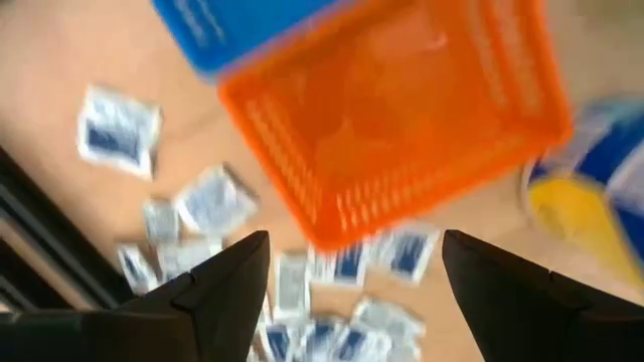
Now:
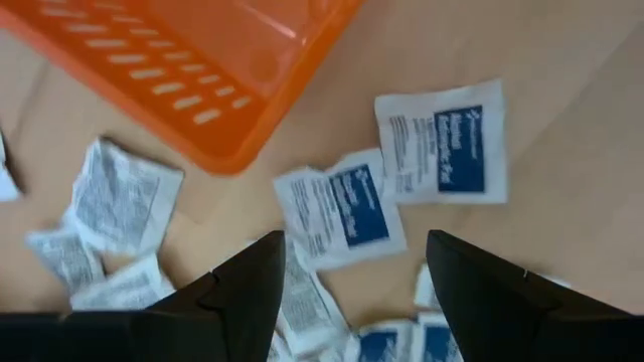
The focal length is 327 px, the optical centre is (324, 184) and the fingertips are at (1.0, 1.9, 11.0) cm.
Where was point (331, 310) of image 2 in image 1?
[307, 303]
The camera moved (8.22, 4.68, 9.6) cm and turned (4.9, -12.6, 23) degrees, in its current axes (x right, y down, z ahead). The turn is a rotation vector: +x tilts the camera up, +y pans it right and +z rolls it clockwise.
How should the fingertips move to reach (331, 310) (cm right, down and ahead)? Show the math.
Match in image 1: (307, 303)
Lens distortion: small
Without the rotation = (307, 303) rotated by (-4.9, 12.6, -23) degrees = (436, 321)
Parallax in x = 436 - 331 = 105 px
Pixels from centre = 436 - 324 = 112 px
Depth = (focal length · move right - pixels from centre · move ahead) / parallax = (327 · 8.22 - 112 · 9.6) / 105 = (2687.94 - 1075.2) / 105 = 1612.74 / 105 = 15.4 cm
Right of the camera = (x - centre x) · depth / focal length = (331 - 324) · 15.4 / 327 = 0.3 cm
Down from the camera = (y - centre y) · depth / focal length = (310 - 184) · 15.4 / 327 = 5.9 cm
Offset = (right, down, depth) - fingertips = (0.3, 5.9, 15.4) - (1.0, 1.9, 11.0) = (-0.7, 4.0, 4.4) cm
Is that point where the fingertips would close? no
